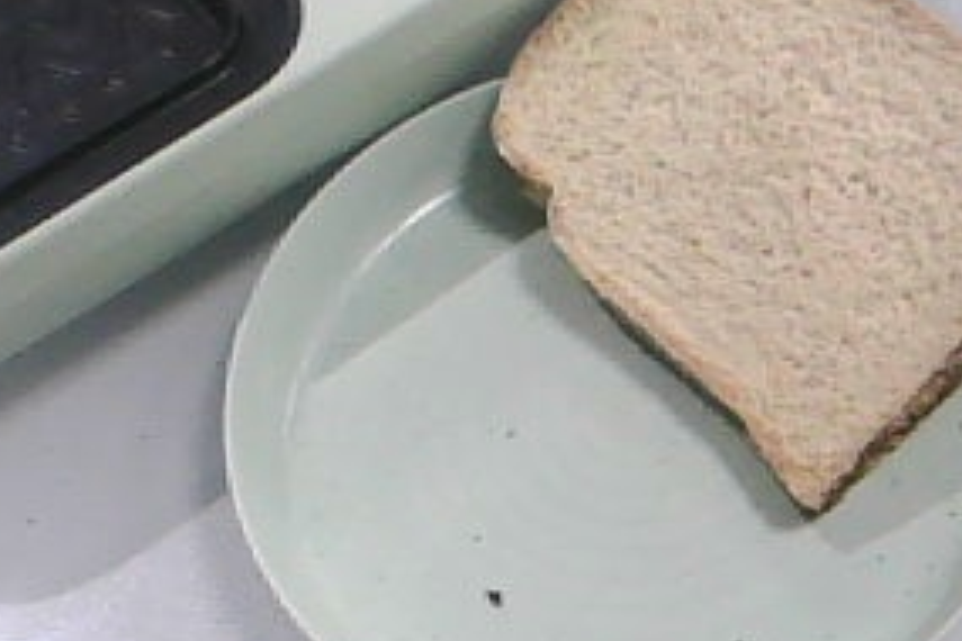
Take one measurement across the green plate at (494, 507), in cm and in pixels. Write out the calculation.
True span ~ 17.5 cm
Edge pixels: (247, 308), (945, 622)
Span in the image = sqrt((945 - 247)**2 + (622 - 308)**2) = 765 px
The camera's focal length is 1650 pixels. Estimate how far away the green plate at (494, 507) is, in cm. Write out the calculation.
Depth = focal length * true span / span in the image = 1650 * 17.5 / 765 = 37.7 cm
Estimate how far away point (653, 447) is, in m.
0.39
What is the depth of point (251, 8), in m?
0.38
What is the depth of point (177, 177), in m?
0.36
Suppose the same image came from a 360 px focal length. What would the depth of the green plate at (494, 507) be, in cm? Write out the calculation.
Depth = focal length * true span / span in the image = 360 * 17.5 / 765 = 8.2 cm
